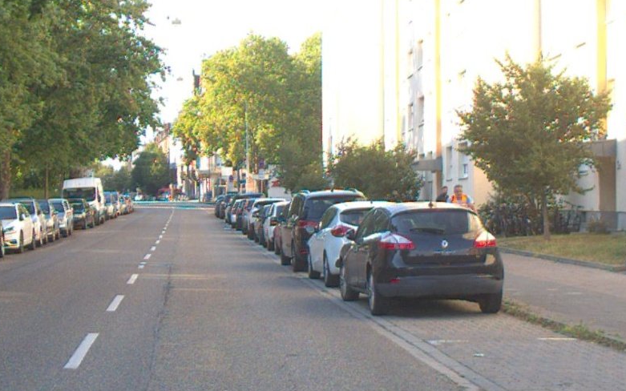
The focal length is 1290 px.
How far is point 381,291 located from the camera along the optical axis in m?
17.4

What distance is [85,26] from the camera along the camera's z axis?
7107 centimetres

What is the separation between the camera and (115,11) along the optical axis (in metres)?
69.6

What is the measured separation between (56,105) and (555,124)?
143 feet

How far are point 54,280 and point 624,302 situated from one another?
10615 millimetres

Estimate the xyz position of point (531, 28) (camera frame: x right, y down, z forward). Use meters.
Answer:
(8.26, -6.05, 49.74)

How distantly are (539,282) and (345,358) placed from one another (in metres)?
10.5

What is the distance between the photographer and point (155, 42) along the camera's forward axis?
72.7 metres

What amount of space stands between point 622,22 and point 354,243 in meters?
21.1

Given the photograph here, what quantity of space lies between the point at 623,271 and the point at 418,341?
39.0ft

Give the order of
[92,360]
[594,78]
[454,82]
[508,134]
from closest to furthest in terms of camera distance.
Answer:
[92,360] < [508,134] < [594,78] < [454,82]

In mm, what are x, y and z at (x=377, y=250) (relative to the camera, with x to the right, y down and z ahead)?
(866, 714, 17717)

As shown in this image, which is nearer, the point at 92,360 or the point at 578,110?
the point at 92,360

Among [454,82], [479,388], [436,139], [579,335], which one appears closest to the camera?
[479,388]

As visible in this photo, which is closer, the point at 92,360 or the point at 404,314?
the point at 92,360

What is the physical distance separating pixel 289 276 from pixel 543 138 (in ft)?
34.3

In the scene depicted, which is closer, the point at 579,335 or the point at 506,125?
the point at 579,335

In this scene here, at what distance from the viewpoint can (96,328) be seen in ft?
50.1

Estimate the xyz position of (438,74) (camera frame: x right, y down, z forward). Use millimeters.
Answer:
(5780, -5348, 60389)

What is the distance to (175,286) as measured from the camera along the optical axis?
23.2 m

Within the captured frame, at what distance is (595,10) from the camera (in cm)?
4154

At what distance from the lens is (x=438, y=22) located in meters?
60.4

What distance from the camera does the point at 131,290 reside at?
22.0m
